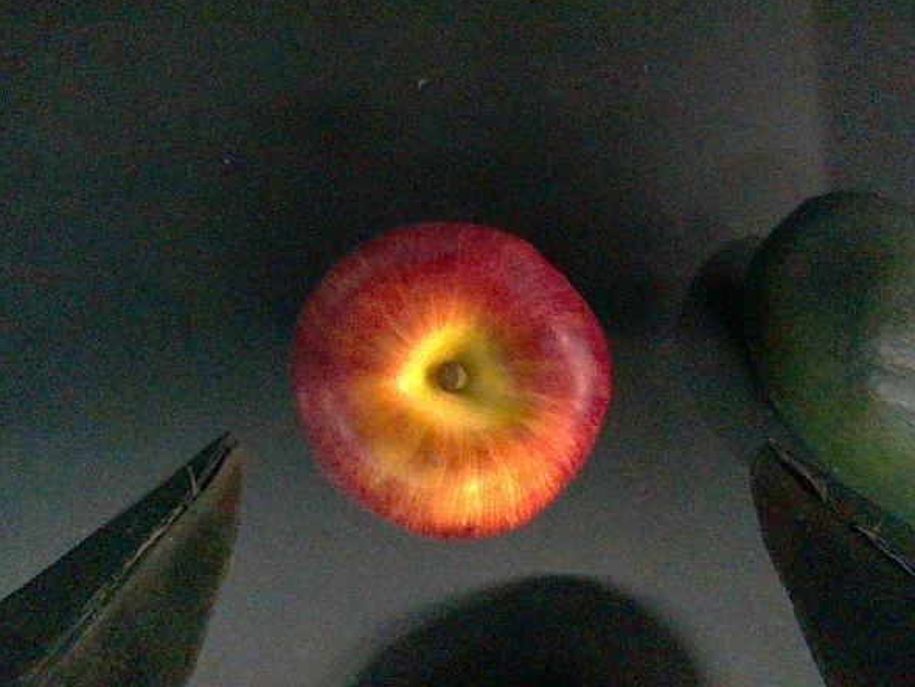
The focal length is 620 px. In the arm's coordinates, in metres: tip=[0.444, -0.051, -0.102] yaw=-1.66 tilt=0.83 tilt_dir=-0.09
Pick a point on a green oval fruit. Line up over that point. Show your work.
Green oval fruit: at (844, 282)
Going straight down, the gripper lands at: (481, 473)
Error right in the picture ≈ 0.098 m
Error up in the picture ≈ 0.051 m
Picture right, in the arm's axes = (cos(yaw), sin(yaw)) = (cos(-1.66), sin(-1.66)) = (-0.089, -0.996)
Picture up, in the arm's axes = (-sin(yaw), cos(yaw)) = (0.996, -0.089)
Move = error right × picture right + error up × picture up = 0.098 × (-0.089, -0.996) + 0.051 × (0.996, -0.089) = (0.042, -0.102) m
New position = tip + move = (0.444, -0.051) + (0.042, -0.102) = (0.486, -0.153) m
Length of the move = √(0.042² + (-0.102)²) = 0.110 m
Lined up to begin with (within 0.02 m)? 0.110 ≥ 0.02, so no
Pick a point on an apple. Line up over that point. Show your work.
Apple: at (451, 364)
Going straight down, the gripper lands at: (481, 473)
Error right in the picture ≈ -0.006 m
Error up in the picture ≈ 0.024 m
Picture right, in the arm's axes = (cos(yaw), sin(yaw)) = (cos(-1.66), sin(-1.66)) = (-0.089, -0.996)
Picture up, in the arm's axes = (-sin(yaw), cos(yaw)) = (0.996, -0.089)
Move = error right × picture right + error up × picture up = -0.006 × (-0.089, -0.996) + 0.024 × (0.996, -0.089) = (0.024, 0.004) m
New position = tip + move = (0.444, -0.051) + (0.024, 0.004) = (0.468, -0.047) m
Length of the move = √(0.024² + 0.004²) = 0.024 m
Lined up to begin with (within 0.02 m)? 0.024 ≥ 0.02, so no
